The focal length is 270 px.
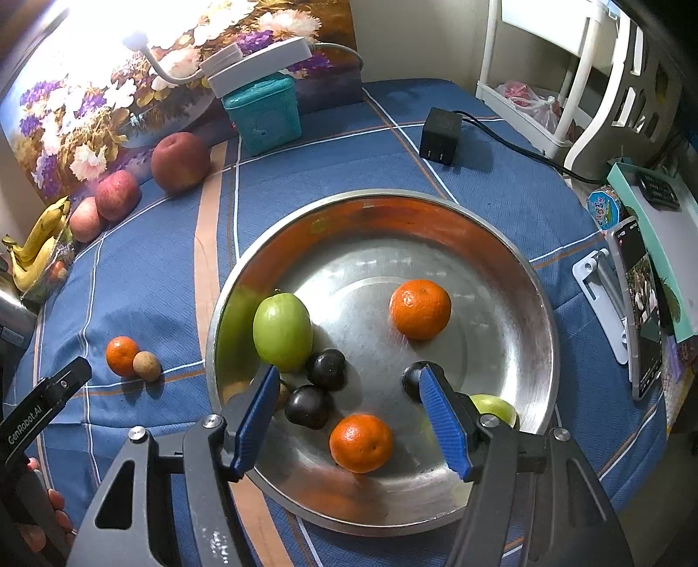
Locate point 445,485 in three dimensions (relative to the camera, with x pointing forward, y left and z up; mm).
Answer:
(133, -63, -119)

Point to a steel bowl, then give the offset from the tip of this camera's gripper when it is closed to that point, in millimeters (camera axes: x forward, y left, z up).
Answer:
(515, 262), offset (37, -121, 64)

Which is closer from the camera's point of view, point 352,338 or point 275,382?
point 275,382

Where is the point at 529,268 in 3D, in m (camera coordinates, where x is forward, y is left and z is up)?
(0.160, -0.131, 0.023)

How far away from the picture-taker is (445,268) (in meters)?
0.200

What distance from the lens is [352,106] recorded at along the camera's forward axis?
0.314 m

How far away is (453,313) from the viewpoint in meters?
0.187

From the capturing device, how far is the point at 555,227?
21.0cm

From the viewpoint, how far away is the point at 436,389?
0.095 metres

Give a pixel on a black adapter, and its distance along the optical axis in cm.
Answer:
(441, 135), 21.9 cm

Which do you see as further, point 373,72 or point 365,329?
point 373,72

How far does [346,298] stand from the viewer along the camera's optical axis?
200 mm

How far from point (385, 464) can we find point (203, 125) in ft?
1.458

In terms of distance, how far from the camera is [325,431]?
163 millimetres

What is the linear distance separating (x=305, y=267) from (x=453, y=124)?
0.217 meters

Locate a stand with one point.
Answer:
(595, 292)

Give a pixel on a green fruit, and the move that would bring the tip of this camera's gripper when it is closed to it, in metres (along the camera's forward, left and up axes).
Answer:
(282,332), offset (0.027, 0.040, 0.017)

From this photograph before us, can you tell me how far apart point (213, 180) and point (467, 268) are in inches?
11.40

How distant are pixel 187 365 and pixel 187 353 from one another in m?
0.011

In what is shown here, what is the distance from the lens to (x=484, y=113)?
299 millimetres

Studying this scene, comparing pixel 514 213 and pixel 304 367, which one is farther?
pixel 514 213
